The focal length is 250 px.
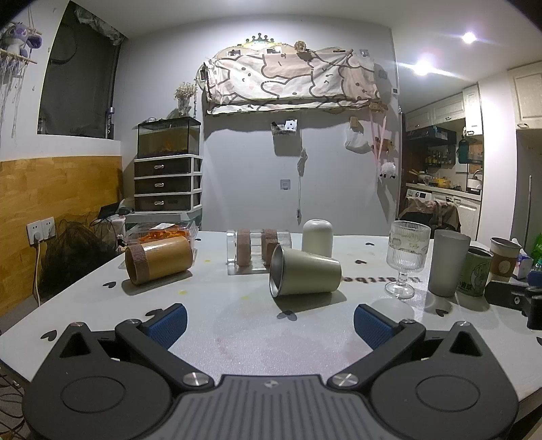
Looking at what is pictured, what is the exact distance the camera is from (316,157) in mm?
1277

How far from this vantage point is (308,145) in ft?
4.132

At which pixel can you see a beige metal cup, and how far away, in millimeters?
[305, 276], 373 millimeters

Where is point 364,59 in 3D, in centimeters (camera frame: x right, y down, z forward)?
(52.6, -104.9, 105.2)

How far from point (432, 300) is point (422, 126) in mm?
3145

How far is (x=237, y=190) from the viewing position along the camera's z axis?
1.354 metres

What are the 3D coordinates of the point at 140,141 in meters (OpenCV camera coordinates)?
(-0.679, -0.557, 1.121)

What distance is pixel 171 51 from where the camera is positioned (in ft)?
3.652

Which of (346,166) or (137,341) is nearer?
(137,341)

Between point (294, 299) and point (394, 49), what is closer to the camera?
point (294, 299)

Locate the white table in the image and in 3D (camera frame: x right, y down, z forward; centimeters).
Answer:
(236,338), at (-4.0, 11.1, 29.2)

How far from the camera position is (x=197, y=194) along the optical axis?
1.272m

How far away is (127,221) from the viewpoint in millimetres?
1132

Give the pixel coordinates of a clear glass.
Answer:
(257, 248)

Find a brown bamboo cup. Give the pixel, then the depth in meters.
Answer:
(157,259), 0.418 meters

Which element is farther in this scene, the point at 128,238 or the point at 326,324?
the point at 128,238

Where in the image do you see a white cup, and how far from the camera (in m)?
(317, 237), 0.468 m

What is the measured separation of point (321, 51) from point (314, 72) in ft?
0.534

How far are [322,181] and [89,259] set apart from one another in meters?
1.184

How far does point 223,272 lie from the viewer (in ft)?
1.623

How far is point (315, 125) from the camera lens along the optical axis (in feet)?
4.012

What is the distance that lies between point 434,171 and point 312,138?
2695mm
